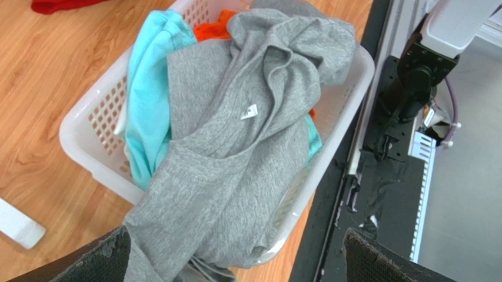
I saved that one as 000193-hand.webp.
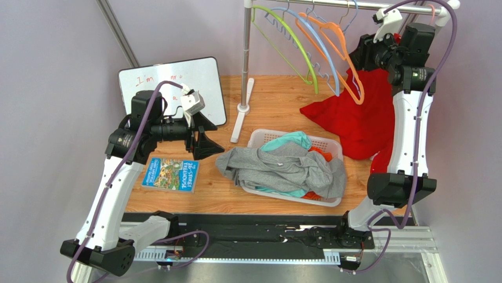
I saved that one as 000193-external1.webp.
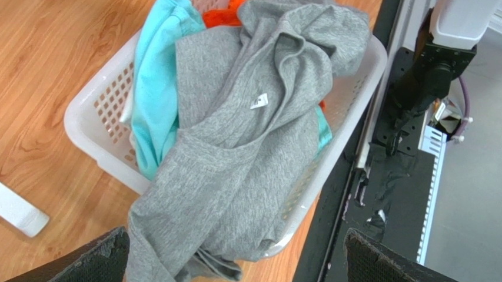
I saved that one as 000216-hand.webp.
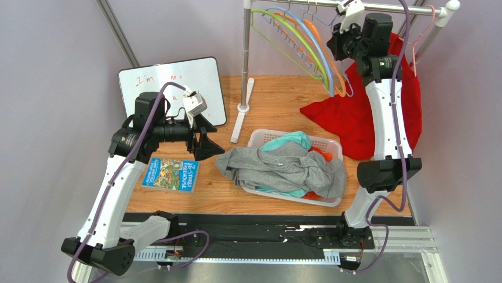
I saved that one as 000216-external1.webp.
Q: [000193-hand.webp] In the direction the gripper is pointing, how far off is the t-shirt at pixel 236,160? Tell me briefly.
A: Approx. 0.168 m.
